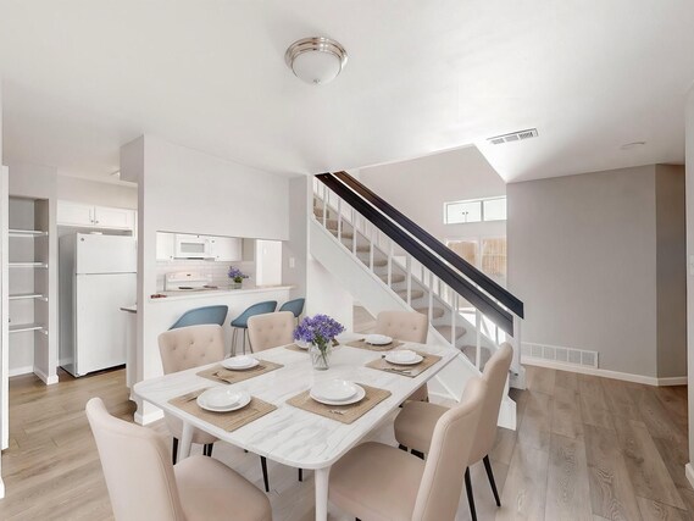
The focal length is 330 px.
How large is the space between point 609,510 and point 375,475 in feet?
4.70

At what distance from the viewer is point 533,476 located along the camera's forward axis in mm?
2017

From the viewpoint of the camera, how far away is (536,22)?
1419mm

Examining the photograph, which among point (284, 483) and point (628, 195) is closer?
point (284, 483)

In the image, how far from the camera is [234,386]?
5.23 feet

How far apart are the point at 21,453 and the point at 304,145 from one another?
312 centimetres

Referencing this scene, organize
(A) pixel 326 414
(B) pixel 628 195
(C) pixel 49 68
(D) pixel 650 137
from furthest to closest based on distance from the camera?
(B) pixel 628 195
(D) pixel 650 137
(C) pixel 49 68
(A) pixel 326 414

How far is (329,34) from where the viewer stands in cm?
155

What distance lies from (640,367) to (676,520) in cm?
242

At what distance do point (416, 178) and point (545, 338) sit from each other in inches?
165

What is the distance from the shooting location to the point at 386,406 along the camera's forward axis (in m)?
1.34

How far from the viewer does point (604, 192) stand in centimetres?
373

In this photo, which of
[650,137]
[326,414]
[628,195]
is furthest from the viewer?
[628,195]

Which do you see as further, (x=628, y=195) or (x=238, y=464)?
(x=628, y=195)

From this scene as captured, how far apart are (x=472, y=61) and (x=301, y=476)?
259 cm

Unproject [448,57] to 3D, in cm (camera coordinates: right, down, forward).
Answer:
(53, -105, 170)

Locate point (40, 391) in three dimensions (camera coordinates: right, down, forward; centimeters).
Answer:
(-310, 133, 350)

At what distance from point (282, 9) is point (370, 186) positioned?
20.9ft

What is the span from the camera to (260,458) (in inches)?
87.4

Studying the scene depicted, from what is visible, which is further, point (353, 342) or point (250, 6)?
point (353, 342)

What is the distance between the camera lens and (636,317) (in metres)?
3.55

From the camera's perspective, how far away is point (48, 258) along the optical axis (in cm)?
375

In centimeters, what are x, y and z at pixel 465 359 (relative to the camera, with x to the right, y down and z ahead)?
(103, 86, 283)
